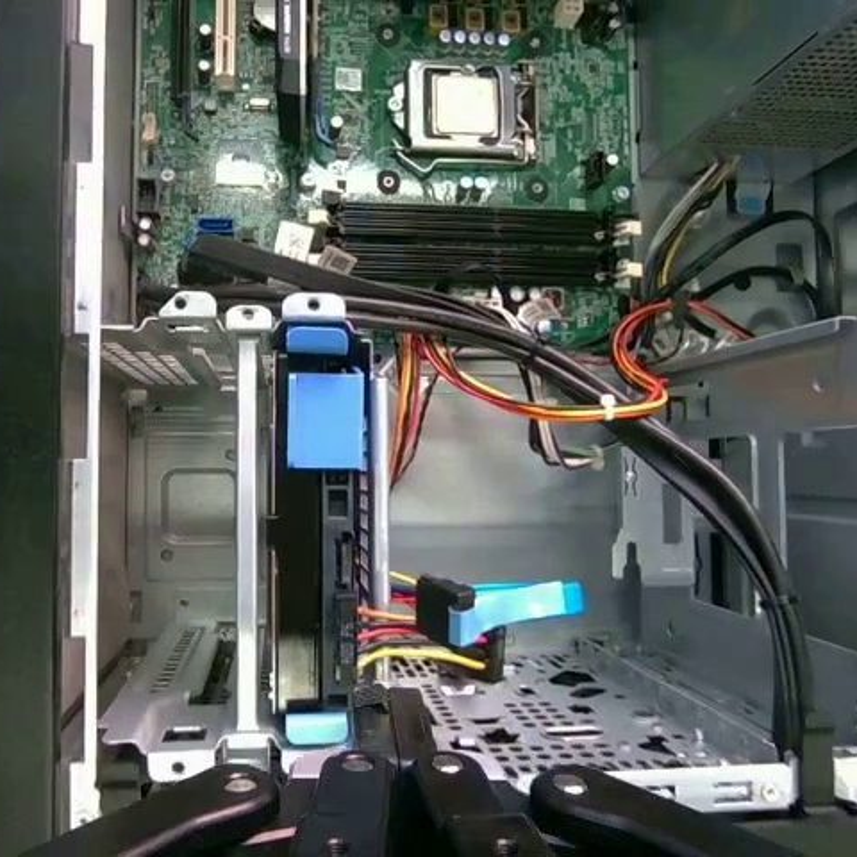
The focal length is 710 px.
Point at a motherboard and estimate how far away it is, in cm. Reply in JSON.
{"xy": [443, 143], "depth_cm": 34.1}
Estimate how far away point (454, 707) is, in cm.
27.2
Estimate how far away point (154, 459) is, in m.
0.340
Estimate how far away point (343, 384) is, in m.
0.194
